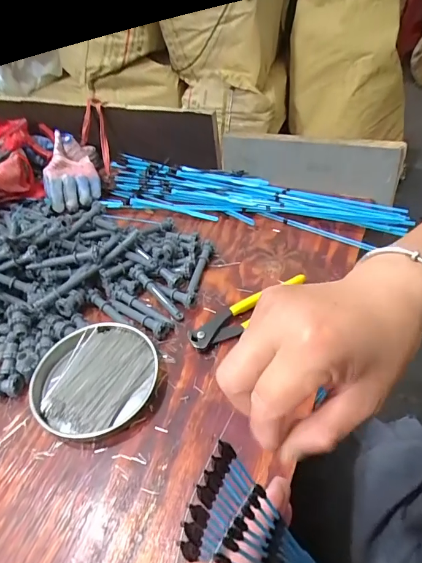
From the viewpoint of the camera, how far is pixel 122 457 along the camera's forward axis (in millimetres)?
371

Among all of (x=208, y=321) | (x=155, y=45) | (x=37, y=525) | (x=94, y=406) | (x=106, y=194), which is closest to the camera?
(x=37, y=525)

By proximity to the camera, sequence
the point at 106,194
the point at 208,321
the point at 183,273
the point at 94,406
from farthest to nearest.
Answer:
the point at 106,194 > the point at 183,273 > the point at 208,321 > the point at 94,406

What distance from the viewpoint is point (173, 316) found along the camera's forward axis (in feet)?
1.58

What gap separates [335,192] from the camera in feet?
2.21

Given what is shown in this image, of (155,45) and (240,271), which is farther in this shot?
(155,45)

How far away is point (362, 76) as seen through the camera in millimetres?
1631

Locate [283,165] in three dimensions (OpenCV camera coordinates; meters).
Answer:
(0.120, -0.191, 0.649)

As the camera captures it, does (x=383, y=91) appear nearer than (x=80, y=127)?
No

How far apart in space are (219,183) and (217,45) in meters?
1.05

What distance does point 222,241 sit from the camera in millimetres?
595

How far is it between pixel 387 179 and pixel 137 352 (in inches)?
17.54

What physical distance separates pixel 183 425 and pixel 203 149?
486 millimetres

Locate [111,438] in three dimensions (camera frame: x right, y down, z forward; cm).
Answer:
(-9.8, 15.4, 38.5)

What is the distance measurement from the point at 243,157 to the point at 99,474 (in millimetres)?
513

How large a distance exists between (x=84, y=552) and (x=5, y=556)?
7.0 centimetres

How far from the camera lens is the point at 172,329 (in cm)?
47.3

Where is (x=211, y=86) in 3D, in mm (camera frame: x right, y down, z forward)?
(4, -770, 1554)

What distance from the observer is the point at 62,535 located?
1.095 feet

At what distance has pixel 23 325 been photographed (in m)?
0.46

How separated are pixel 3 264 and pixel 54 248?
2.52 inches

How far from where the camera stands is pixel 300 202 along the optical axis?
588 mm

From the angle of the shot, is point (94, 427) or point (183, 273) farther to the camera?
point (183, 273)
